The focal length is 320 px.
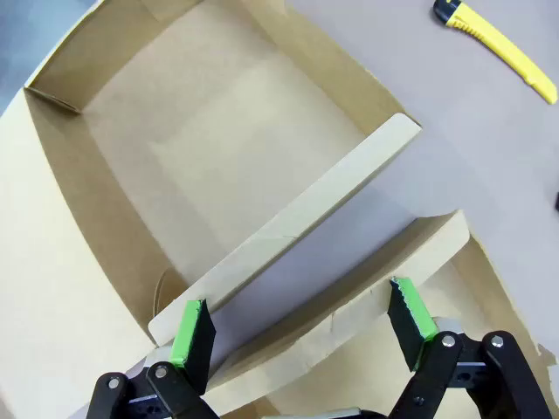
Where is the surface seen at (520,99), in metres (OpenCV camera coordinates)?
(0.220, -0.105, 0.216)

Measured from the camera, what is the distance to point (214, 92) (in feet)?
0.810

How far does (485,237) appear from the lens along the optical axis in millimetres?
217

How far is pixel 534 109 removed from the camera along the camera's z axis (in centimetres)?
21.3

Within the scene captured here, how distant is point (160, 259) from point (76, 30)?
20.7cm

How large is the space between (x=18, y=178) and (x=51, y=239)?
0.059 m

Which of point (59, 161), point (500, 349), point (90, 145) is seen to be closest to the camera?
point (500, 349)

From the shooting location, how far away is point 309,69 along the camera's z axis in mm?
221

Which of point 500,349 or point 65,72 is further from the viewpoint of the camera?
point 65,72

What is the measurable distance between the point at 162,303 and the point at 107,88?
0.703 ft

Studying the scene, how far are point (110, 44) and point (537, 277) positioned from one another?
0.435 metres

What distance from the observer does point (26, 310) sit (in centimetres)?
15.9

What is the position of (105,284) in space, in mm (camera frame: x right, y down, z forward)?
(-99, 40, 159)

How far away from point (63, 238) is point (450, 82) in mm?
312

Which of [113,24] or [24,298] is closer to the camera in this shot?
[24,298]

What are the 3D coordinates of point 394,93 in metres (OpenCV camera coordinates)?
(0.093, -0.097, 0.233)

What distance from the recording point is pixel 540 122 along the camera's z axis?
21.2cm

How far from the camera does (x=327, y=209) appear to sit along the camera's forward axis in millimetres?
140

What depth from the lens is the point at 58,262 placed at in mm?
162

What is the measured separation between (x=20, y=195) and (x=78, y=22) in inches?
5.81

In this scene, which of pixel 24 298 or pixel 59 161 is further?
pixel 59 161

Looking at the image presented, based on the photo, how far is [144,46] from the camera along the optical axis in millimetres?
259

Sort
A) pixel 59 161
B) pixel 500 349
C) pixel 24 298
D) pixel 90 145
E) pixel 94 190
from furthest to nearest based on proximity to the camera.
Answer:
pixel 90 145
pixel 94 190
pixel 59 161
pixel 24 298
pixel 500 349
